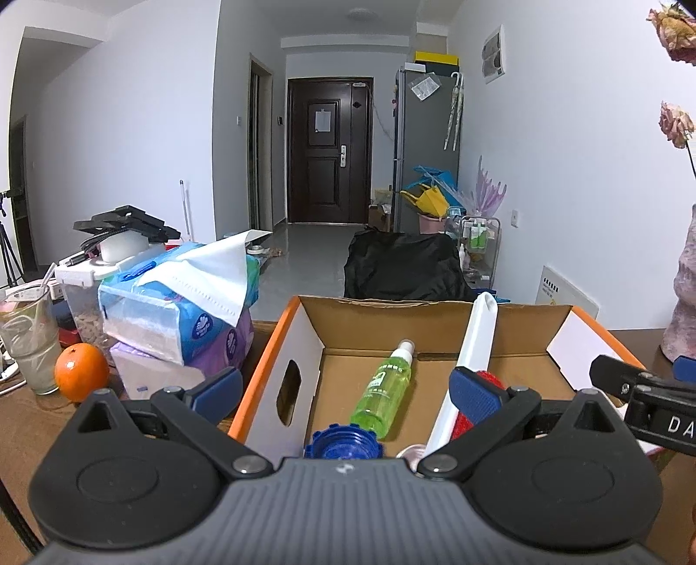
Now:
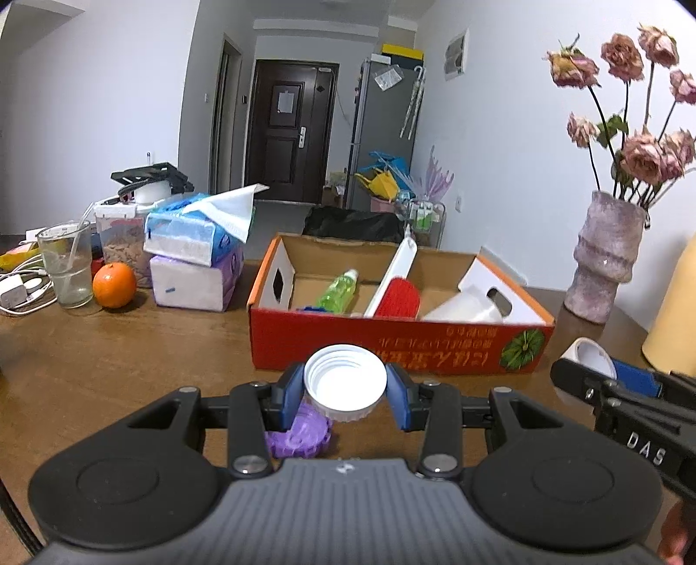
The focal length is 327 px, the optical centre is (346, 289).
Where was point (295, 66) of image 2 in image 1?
[328, 83]
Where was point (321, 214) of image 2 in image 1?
[365, 240]
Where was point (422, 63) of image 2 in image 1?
[458, 69]
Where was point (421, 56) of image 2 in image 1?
[456, 61]
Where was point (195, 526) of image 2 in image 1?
on the gripper
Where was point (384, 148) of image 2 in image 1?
[429, 162]
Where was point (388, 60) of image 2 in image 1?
[423, 68]
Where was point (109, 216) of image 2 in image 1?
[68, 283]
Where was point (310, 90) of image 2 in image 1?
[346, 107]
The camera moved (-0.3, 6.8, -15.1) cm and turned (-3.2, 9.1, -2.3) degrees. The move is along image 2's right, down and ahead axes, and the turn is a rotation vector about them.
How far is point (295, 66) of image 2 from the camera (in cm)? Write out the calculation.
Same point in image 1: (328, 83)
Lens distortion: too large to triangulate
Depth: about 374.1 cm
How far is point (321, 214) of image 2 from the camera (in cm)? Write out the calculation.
Same point in image 1: (365, 240)
Lens distortion: small
Corrected for the turn = (365, 240) rotated by (3.2, -9.1, 2.3) degrees = (315, 221)
Shift in y = 221 - 214 = 7 px, too small to triangulate
Depth: about 148.1 cm
